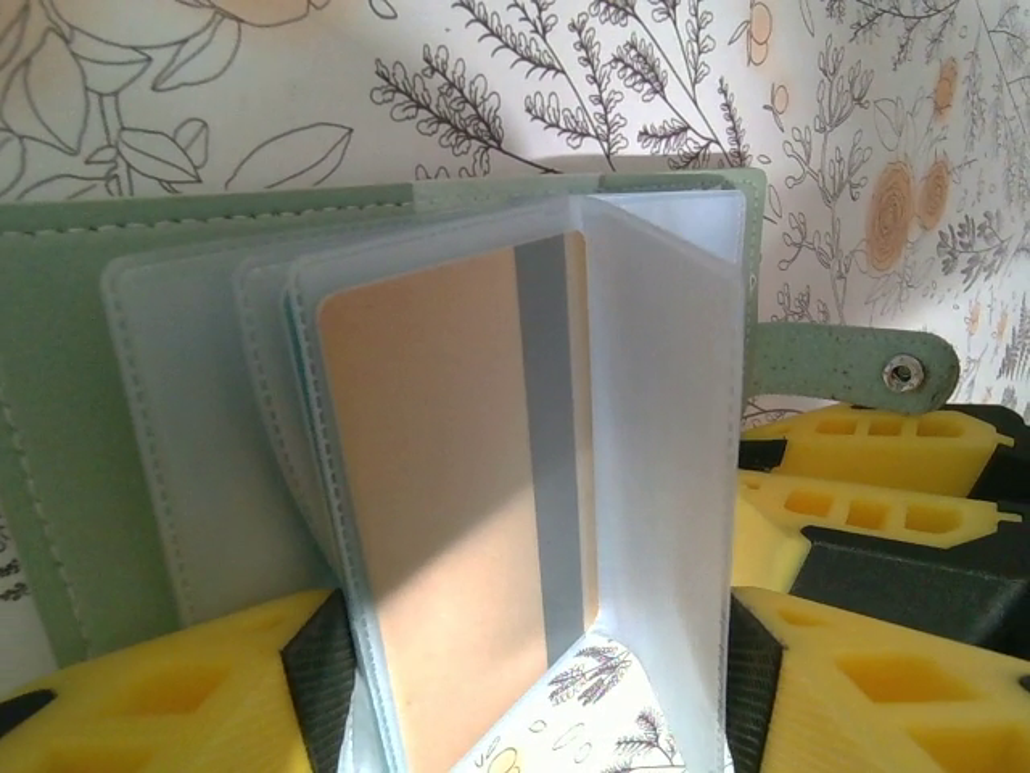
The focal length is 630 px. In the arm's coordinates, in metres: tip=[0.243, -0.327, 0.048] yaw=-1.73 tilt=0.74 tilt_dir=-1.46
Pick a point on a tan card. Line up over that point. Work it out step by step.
Tan card: pixel (435, 514)
Going straight down, the gripper lands at: (463, 570)
Error right in the picture ≈ -0.005 m
Error up in the picture ≈ 0.012 m
Picture right, in the arm's axes = (cos(yaw), sin(yaw)) = (cos(-1.73), sin(-1.73)) = (-0.159, -0.987)
Picture up, in the arm's axes = (-sin(yaw), cos(yaw)) = (0.987, -0.159)
Move = error right * picture right + error up * picture up = -0.005 * (-0.159, -0.987) + 0.012 * (0.987, -0.159) = (0.013, 0.003) m
Goal = tip + move = (0.243, -0.327) + (0.013, 0.003) = (0.256, -0.324) m
Length of the move = sqrt(0.013^2 + 0.003^2) = 0.013 m
Lined up before the move (within 0.02 m)? 0.013 < 0.02, so yes
